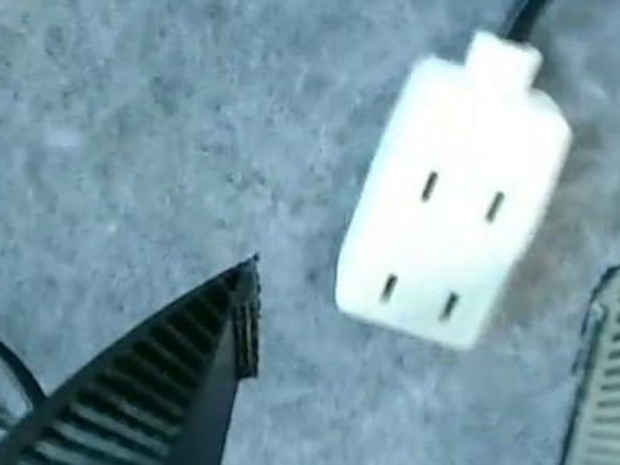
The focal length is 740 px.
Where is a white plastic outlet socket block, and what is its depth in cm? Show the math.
Pixel: (454, 199)
Endpoints: (404, 331), (511, 42)
Apparent size = sqrt((511 - 404)**2 + (331 - 42)**2) = 308 px
Actual size ~ 5.5 cm
Distance = focal length * actual size / apparent size = 740 * 5.5 / 308 = 13.2 cm
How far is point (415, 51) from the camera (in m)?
0.14
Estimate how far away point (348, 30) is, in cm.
14.0
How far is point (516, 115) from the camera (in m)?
0.12
